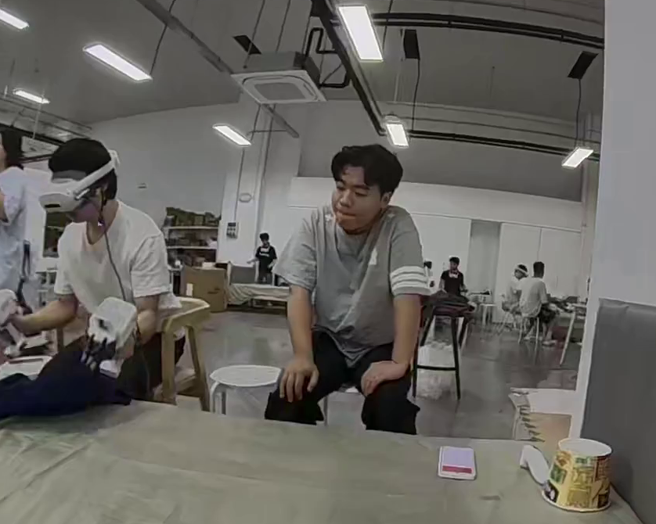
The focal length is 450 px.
Measure how much further back the surface at [469, 230] is relative to the surface at [621, 187]. Answer in feet. Format: JSON
Answer:
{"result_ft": 20.5}
Which is farther from the spot the photo was taken from, the surface at [405, 428] or the surface at [521, 249]? Format: JSON
Answer:
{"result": "surface at [521, 249]"}
How distant is the surface at [613, 157] from the surface at [655, 494]? Answer in feet. Format: JSON
Answer:
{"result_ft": 3.5}
